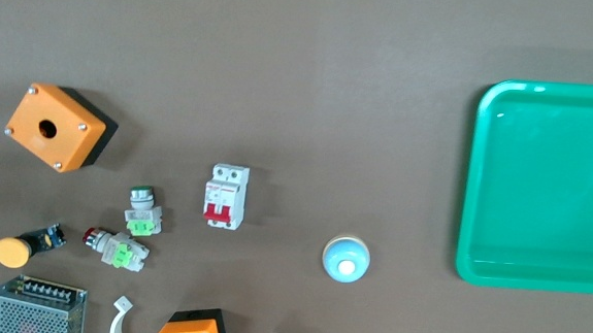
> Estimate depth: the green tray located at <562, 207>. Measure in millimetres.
approximately 532 millimetres
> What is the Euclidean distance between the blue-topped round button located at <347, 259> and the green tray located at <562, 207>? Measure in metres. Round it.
approximately 0.30 metres
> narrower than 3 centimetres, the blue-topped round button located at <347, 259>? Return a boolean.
false
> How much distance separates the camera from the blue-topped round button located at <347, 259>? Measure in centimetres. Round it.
approximately 52 centimetres
